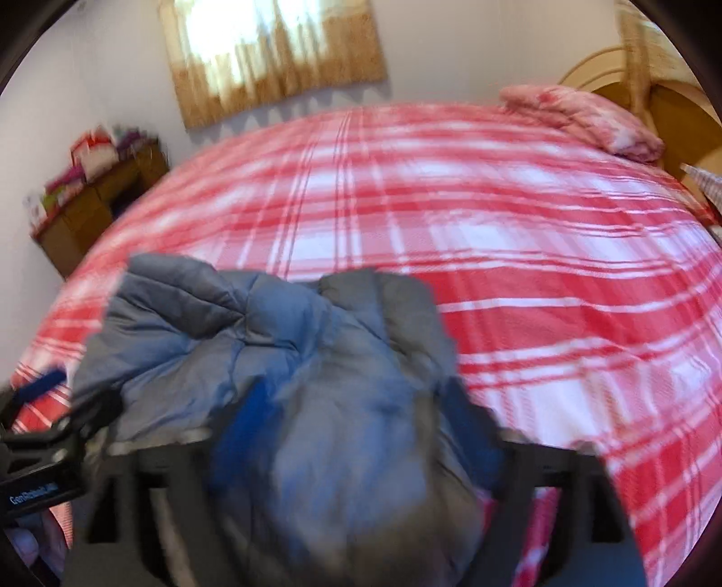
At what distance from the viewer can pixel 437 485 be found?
9.5 centimetres

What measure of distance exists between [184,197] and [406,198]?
471mm

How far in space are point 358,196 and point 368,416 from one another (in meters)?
0.267

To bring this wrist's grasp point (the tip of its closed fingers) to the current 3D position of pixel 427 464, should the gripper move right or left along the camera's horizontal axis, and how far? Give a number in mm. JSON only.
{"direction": "right", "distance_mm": 32}

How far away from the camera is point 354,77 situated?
1.321 metres

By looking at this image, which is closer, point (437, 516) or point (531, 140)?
point (437, 516)

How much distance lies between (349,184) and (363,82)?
1683 mm

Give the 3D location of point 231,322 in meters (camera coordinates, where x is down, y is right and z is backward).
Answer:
(0.009, -0.077, -0.167)

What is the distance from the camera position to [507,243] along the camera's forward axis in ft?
0.721

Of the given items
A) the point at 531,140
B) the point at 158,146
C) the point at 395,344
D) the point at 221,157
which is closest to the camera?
the point at 395,344

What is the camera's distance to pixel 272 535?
0.087 metres

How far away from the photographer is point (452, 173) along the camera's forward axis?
0.333 m

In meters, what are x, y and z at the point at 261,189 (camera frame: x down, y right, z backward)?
(-0.187, -0.140, -0.391)

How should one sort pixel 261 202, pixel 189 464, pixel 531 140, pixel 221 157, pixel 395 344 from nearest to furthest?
1. pixel 189 464
2. pixel 395 344
3. pixel 261 202
4. pixel 531 140
5. pixel 221 157

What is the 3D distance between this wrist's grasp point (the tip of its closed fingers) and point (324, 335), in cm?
4.1

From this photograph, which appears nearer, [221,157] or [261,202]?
[261,202]

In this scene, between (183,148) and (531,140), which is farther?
(183,148)

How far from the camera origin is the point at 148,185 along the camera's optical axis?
1.495 m

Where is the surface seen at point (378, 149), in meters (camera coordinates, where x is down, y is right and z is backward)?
(-0.286, 0.049, -0.439)

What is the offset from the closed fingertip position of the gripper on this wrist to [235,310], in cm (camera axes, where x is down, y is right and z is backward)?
(-3.5, -7.5, -3.6)

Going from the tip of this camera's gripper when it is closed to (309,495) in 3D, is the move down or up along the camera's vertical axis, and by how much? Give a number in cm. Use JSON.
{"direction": "down", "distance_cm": 4.3}

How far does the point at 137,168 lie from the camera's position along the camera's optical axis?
4.429 ft

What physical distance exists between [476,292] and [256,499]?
19.0 cm

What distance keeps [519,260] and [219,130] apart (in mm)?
2180

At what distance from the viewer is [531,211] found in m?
0.250

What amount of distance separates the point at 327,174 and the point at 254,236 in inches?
6.62

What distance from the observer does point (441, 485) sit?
0.310 ft
